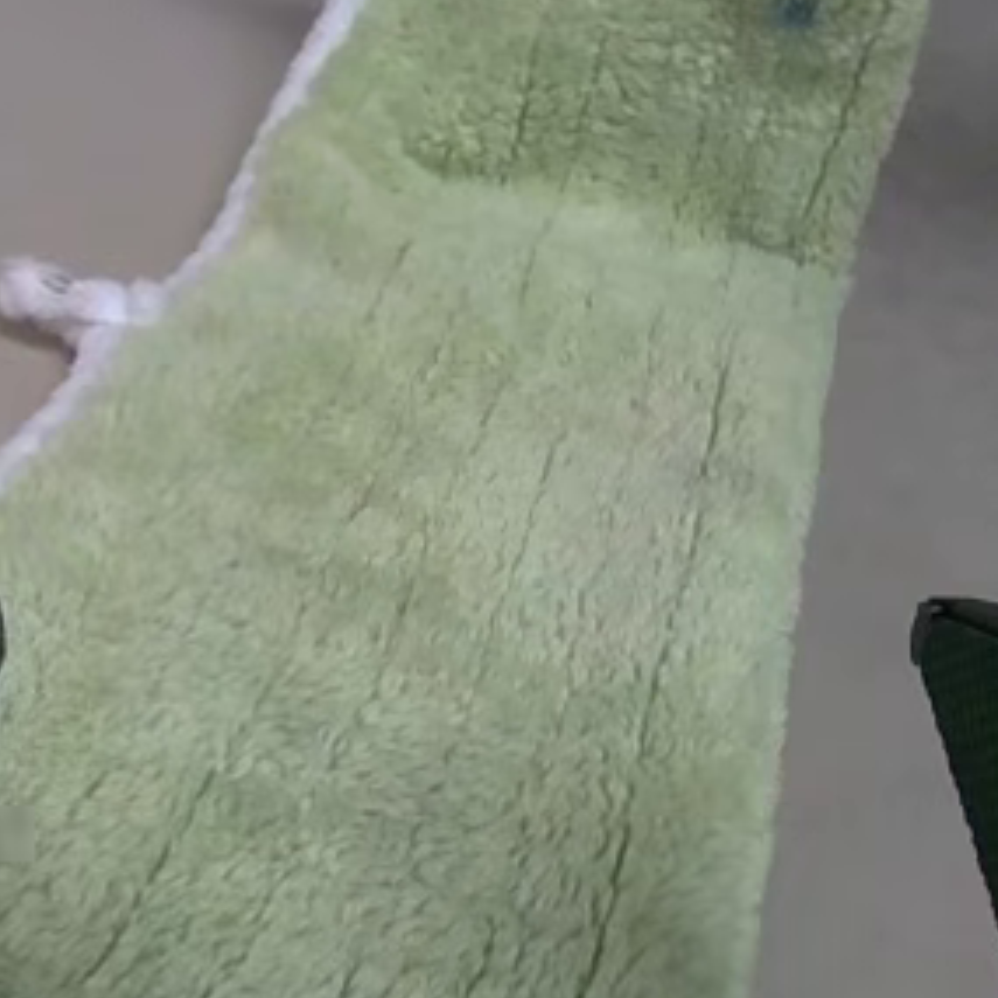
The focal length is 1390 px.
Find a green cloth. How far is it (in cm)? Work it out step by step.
Location: (397, 576)
Edges: (47, 447), (795, 600)
Apparent size = √((795 - 47)² + (600 - 447)²) = 763 px
Physical size ≈ 10.7 cm
Distance from the camera = focal length × physical size / apparent size = 1390 × 10.7 / 763 = 19.5 cm
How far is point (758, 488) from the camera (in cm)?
21.2
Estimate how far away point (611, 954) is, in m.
0.141
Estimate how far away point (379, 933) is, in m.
0.136
